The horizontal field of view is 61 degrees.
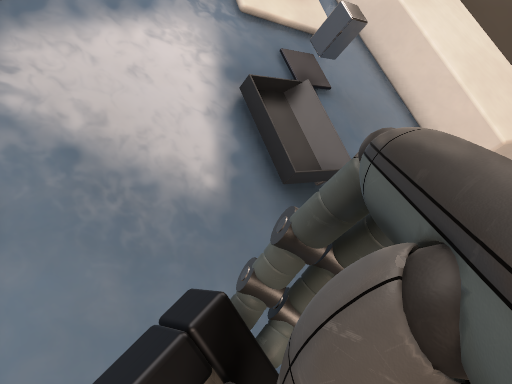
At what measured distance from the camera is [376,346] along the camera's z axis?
0.277 feet

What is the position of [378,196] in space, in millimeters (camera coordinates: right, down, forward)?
(33, 1, 117)

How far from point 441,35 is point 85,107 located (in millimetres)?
831

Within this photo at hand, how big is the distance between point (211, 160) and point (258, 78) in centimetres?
17.5

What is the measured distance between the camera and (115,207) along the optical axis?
18.90 inches

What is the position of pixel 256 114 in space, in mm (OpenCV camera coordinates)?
(1, -118, 662)

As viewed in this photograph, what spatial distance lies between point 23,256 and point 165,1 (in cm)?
50.2

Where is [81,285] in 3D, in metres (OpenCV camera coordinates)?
(-0.167, 0.089, 0.418)

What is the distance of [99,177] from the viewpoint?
0.489 meters

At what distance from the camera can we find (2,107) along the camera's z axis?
1.544 feet

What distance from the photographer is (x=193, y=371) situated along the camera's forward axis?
16.4cm

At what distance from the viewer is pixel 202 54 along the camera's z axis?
70.7 centimetres

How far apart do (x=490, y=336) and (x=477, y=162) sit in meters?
0.042

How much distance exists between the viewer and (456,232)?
0.084 meters

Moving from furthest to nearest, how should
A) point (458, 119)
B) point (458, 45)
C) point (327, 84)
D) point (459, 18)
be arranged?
point (459, 18)
point (458, 45)
point (458, 119)
point (327, 84)

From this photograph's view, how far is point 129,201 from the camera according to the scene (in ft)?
1.619

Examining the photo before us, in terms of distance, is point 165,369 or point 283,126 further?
point 283,126

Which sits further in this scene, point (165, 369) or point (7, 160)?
point (7, 160)

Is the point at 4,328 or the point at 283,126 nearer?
the point at 4,328

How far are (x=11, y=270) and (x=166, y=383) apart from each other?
0.988 feet

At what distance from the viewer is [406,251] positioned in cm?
9.1

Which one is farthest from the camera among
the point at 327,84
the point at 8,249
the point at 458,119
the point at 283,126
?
the point at 458,119

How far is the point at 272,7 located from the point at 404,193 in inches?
33.86
